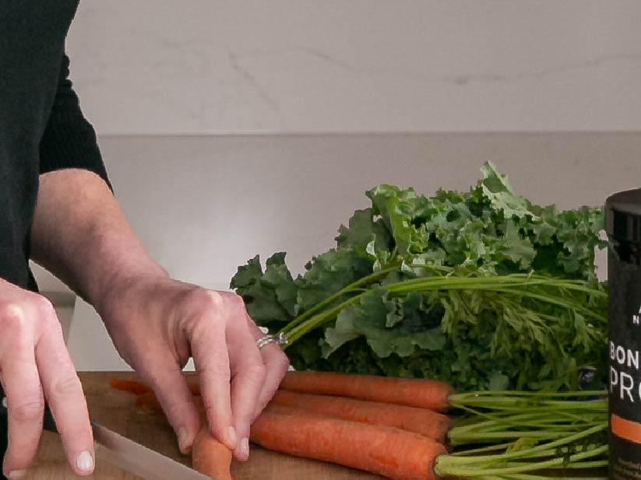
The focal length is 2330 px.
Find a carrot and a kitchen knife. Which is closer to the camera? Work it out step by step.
Carrot: pixel (329, 408), depth ≈ 139.8 cm
Kitchen knife: pixel (176, 477), depth ≈ 123.3 cm
Depths: 123.3 < 139.8
Answer: kitchen knife
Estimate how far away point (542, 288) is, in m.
1.399
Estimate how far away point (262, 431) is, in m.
1.365
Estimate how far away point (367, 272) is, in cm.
145.8
